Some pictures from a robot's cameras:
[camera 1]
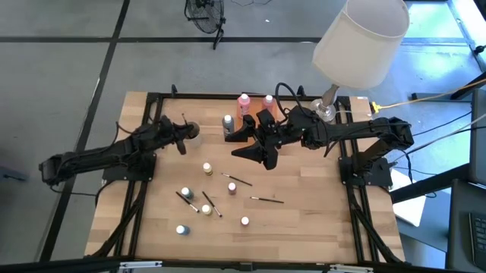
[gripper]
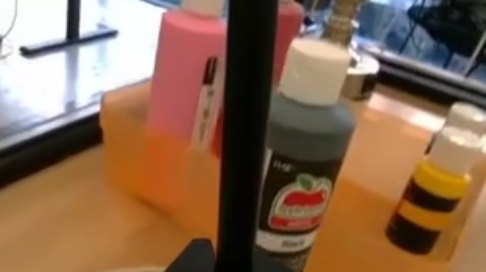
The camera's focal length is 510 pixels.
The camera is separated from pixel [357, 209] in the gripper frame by 43.5 centimeters.
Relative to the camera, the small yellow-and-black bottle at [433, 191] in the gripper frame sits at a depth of 35.0 centimeters.
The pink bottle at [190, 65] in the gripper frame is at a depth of 32.1 centimeters.
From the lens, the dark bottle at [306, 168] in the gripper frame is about 23.3 centimeters away.
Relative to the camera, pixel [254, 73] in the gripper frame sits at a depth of 7.5 centimeters.
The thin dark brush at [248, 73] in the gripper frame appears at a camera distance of 7.5 centimeters.
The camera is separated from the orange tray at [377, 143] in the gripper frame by 47.8 centimeters.
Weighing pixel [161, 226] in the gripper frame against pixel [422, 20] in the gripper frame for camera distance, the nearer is pixel [161, 226] in the gripper frame.
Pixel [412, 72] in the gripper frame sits 78.2 centimeters from the camera.
